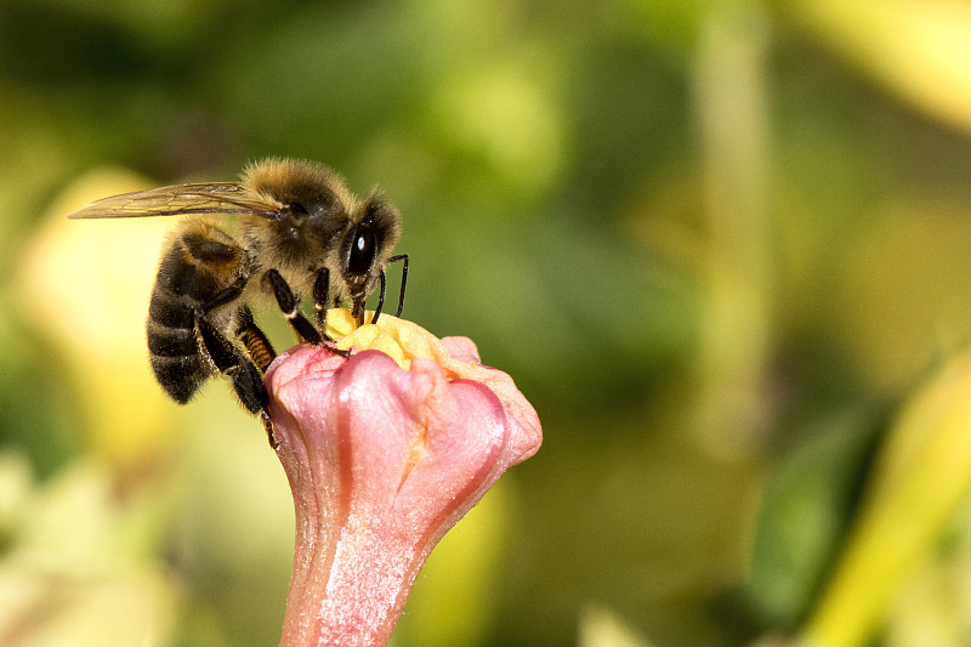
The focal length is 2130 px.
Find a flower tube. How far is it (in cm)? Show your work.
Pixel: (382, 466)
Edge pixels: (317, 643), (431, 335)
Apparent size = √((431 - 317)² + (643 - 335)²) = 328 px
Physical size ≈ 1.1 cm
Depth = focal length · physical size / apparent size = 2130 · 1.1 / 328 = 7.1 cm
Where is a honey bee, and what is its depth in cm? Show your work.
Pixel: (253, 267)
Edge pixels: (146, 325), (386, 202)
Apparent size = √((386 - 146)² + (325 - 202)²) = 270 px
Physical size ≈ 1.1 cm
Depth = focal length · physical size / apparent size = 2130 · 1.1 / 270 = 8.7 cm
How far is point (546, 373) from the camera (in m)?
0.12
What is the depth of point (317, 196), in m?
0.09
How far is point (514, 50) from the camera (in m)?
0.12
